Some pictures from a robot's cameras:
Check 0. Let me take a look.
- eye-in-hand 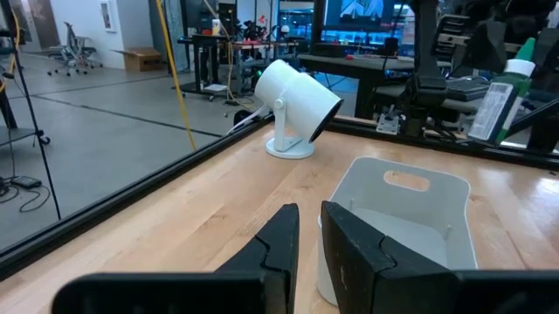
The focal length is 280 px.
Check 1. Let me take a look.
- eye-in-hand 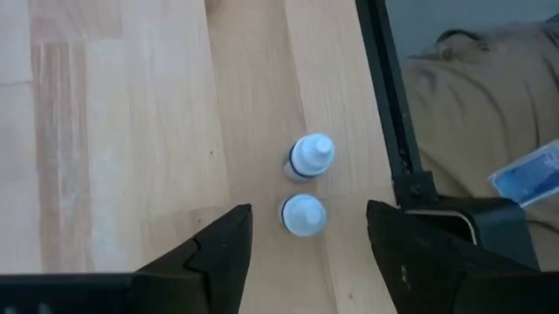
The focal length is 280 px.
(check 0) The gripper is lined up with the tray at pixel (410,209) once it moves 16.7 cm to the right and 14.2 cm down.
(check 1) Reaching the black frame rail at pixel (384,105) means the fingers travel 5.0 cm to the right, 2.9 cm up and 7.1 cm forward.
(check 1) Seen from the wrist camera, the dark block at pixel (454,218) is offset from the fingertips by 6.1 cm to the right.
